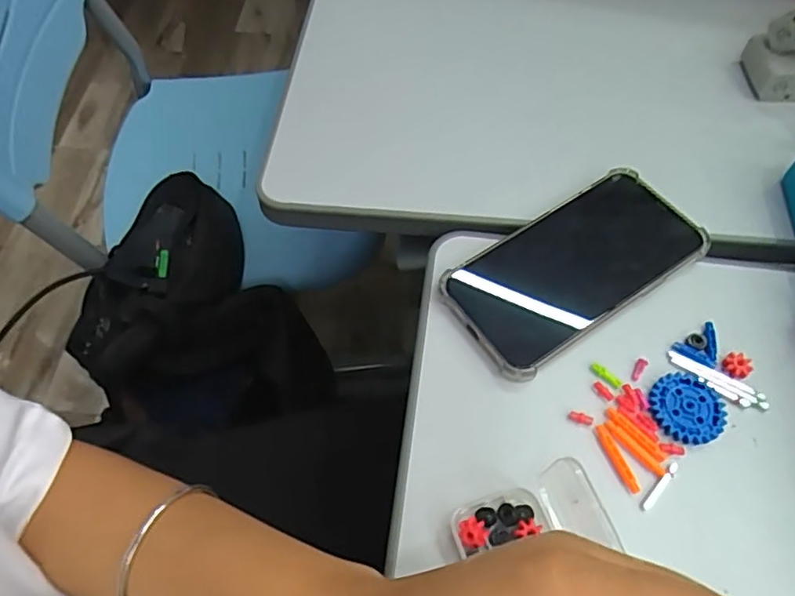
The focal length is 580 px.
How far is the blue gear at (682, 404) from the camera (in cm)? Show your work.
Edges: (649, 409), (725, 409)
Real span across the view ≈ 4.2 cm
Span in the image = 725 − 649 = 76 px
Depth = focal length × real span / span in the image = 580 × 4.2 / 76 = 32.1 cm
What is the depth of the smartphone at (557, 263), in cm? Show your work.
Edges: (473, 338), (666, 200)
Real span across the view ≈ 15.0 cm
Span in the image = √((666 − 473)² + (338 − 200)²) = 237 px
Depth = focal length × real span / span in the image = 580 × 15.0 / 237 = 36.7 cm
